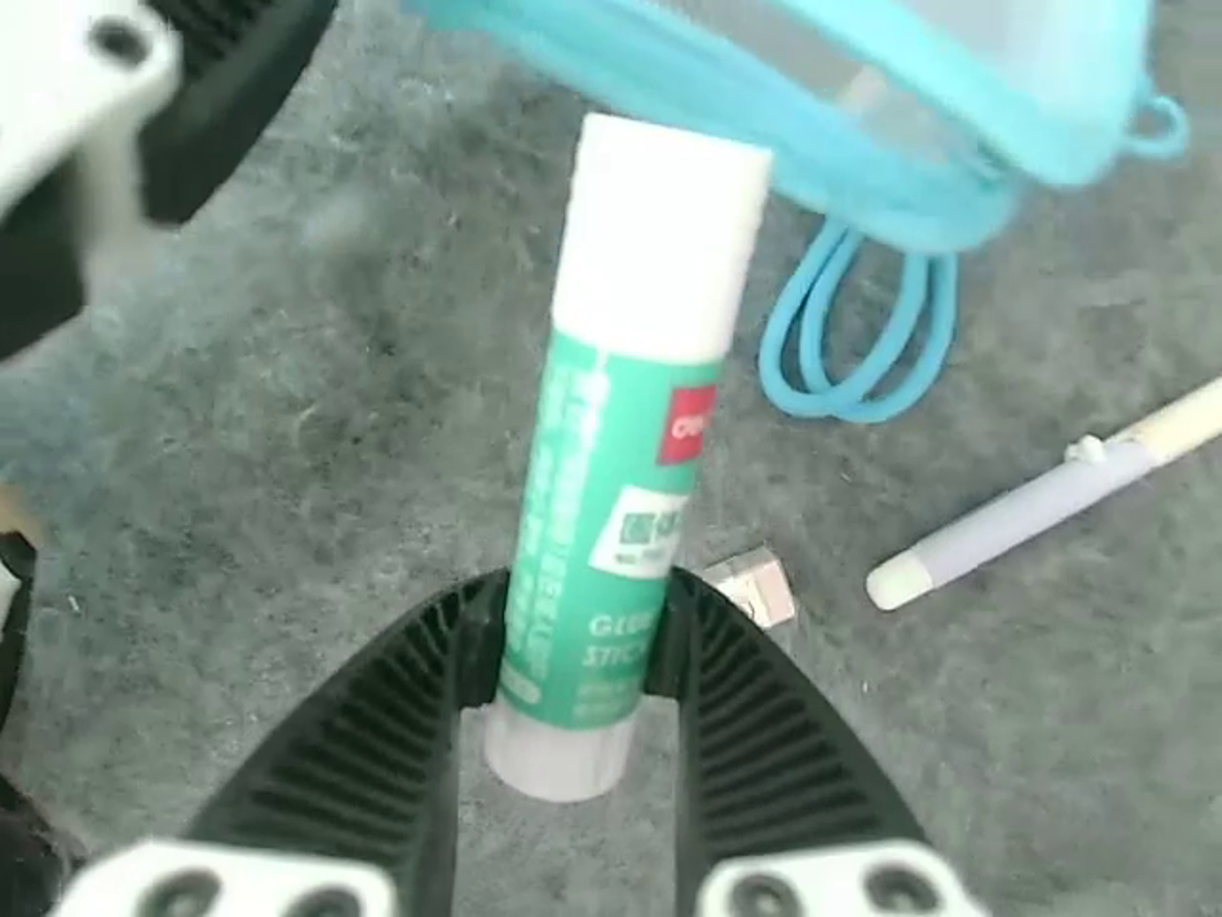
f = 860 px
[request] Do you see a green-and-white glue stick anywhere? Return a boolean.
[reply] true
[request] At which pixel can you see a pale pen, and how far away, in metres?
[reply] column 1043, row 505, 0.22 m
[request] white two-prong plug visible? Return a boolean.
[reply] false
